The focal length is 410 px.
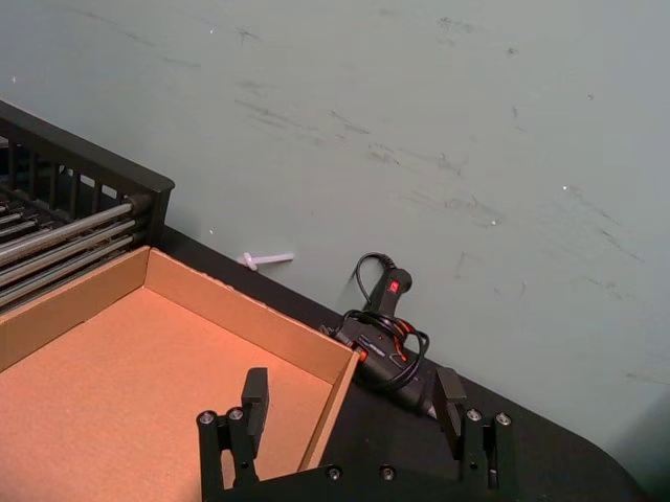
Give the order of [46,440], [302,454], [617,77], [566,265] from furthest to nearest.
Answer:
[566,265] > [617,77] > [302,454] > [46,440]

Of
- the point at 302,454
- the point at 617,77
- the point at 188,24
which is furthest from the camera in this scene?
the point at 188,24

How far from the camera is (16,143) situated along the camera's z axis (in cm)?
36.4

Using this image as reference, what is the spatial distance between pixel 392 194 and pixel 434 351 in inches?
6.75

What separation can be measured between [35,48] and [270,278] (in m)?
0.363

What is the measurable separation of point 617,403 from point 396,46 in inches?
15.25

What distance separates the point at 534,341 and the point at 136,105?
18.67 inches

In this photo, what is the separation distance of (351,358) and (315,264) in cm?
14.2

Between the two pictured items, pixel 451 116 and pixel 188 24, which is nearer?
pixel 451 116

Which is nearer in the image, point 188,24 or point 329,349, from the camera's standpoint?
point 329,349

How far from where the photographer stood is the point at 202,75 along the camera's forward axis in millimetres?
404

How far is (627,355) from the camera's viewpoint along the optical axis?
37.2 centimetres

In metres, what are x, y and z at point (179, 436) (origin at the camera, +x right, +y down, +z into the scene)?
(-0.098, 0.111, 0.253)

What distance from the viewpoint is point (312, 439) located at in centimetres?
27.6

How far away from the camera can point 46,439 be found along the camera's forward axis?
22.5 cm

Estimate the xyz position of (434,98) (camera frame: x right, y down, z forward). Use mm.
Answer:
(83, -135, 349)

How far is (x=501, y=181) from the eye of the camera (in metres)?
0.355

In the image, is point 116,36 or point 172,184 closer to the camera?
point 172,184

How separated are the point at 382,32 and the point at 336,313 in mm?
274

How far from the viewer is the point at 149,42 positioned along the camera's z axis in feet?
1.338

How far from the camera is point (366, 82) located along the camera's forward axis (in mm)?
361

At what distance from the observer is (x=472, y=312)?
1.324 ft

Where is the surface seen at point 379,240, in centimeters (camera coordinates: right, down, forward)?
(4.1, -1.7, 40.8)
